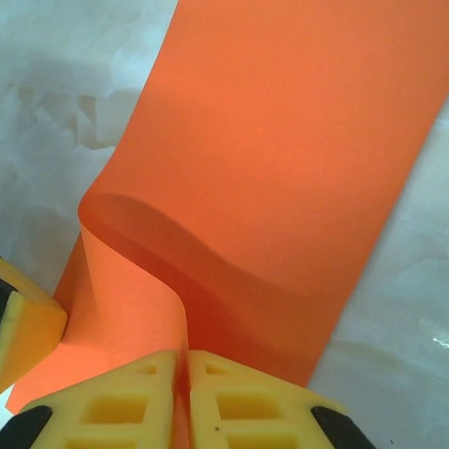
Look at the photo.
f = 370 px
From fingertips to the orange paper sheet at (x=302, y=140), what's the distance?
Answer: 2.9 inches.
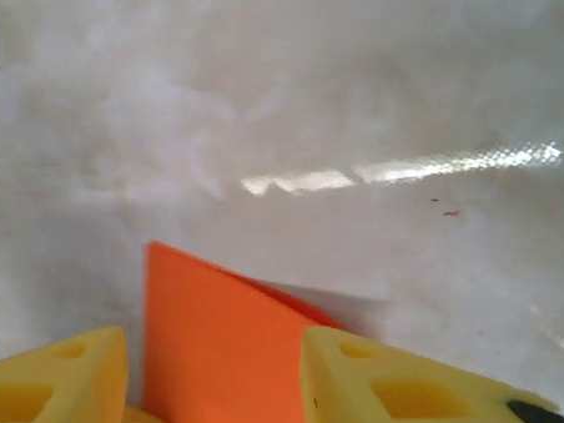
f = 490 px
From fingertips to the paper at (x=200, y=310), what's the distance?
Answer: 3.5 inches.
